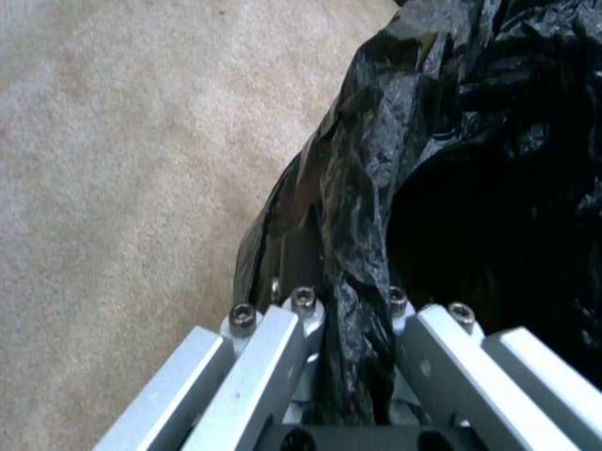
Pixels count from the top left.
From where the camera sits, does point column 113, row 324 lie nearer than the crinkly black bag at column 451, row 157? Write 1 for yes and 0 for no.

0

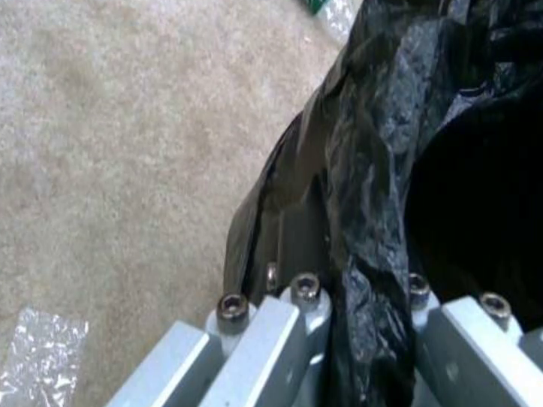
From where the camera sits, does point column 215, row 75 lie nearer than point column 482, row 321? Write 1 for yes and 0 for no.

0

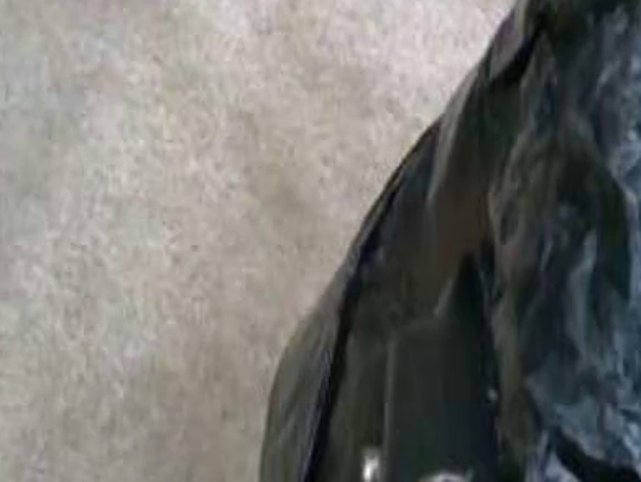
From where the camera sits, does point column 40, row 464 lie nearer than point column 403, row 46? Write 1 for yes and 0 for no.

1

